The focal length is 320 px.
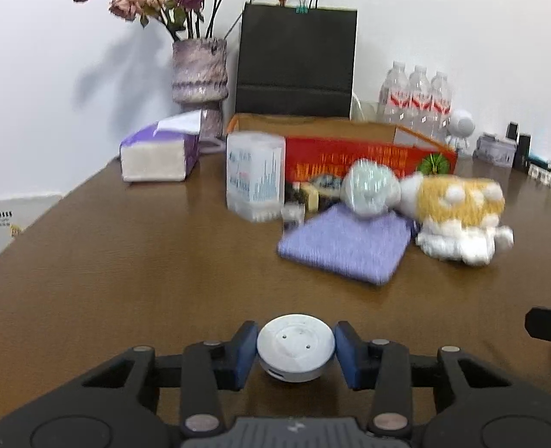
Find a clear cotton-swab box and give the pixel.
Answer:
[254, 176]

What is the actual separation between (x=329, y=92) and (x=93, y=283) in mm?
617

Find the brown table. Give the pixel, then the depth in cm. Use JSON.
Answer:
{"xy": [127, 283], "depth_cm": 23.2}

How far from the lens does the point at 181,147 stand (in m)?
0.432

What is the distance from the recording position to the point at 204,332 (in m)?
0.190

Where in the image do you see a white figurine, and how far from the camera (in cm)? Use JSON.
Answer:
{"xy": [461, 126], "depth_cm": 73.8}

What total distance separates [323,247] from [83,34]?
36.08 inches

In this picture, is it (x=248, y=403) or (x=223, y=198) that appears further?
(x=223, y=198)

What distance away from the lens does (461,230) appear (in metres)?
0.271

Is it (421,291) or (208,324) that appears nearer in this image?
(208,324)

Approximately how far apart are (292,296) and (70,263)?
0.205 metres

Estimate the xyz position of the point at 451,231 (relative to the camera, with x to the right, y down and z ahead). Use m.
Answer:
(0.165, 0.005, 0.271)

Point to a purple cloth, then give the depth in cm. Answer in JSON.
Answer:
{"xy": [345, 247], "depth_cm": 26.4}

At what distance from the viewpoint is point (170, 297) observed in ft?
0.720

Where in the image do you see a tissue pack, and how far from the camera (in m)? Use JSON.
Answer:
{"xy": [160, 154], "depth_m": 0.433}

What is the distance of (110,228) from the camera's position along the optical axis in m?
0.317

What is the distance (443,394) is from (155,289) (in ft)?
0.685

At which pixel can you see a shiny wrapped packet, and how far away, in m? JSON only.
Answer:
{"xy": [368, 191], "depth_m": 0.303}

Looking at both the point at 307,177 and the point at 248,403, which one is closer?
the point at 248,403

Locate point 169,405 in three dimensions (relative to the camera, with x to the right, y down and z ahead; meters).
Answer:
(-0.056, 0.090, 0.138)

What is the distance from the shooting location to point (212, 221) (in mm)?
335

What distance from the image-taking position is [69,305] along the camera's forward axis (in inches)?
8.01

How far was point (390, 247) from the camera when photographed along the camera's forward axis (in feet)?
0.879
